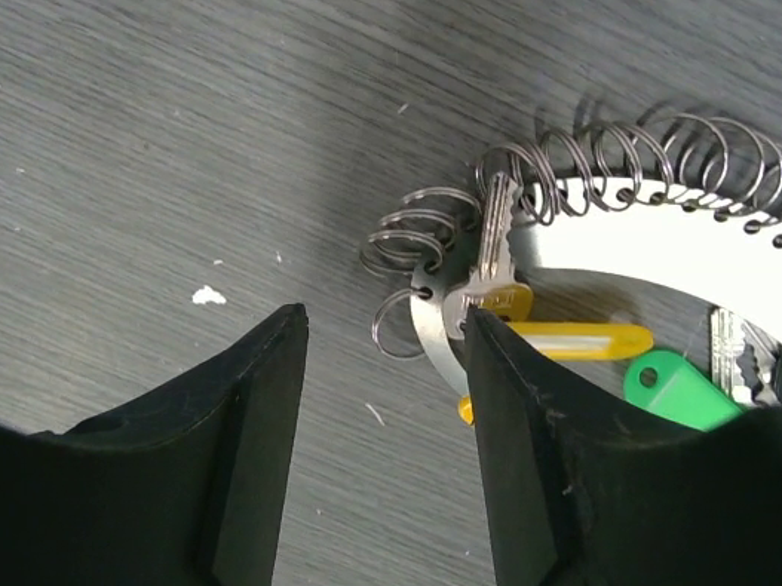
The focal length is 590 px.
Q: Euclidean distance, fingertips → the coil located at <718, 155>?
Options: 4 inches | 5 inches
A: 4 inches
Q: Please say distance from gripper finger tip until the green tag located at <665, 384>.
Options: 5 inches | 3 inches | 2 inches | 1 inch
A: 3 inches
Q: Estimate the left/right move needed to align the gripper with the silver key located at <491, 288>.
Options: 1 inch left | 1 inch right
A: 1 inch right
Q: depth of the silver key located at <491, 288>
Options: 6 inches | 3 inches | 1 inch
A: 6 inches
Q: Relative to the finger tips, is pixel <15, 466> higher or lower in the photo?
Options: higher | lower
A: lower
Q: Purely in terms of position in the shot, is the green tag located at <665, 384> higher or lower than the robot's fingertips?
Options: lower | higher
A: lower
